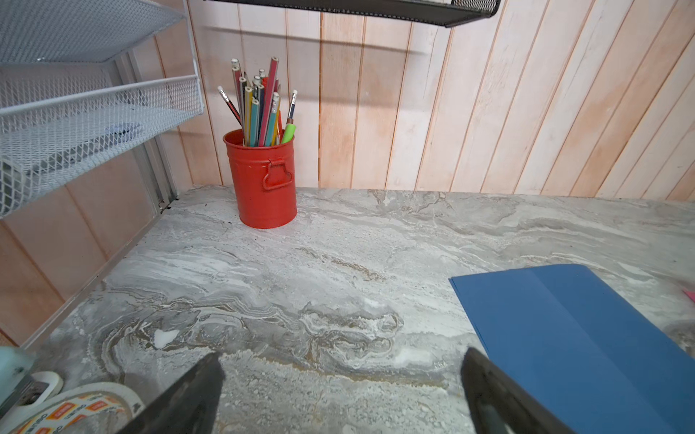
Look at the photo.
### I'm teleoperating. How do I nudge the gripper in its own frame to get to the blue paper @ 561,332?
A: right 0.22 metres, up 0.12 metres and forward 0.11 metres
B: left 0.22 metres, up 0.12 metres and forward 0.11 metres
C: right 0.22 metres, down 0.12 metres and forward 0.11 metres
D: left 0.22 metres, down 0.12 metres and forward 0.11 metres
C

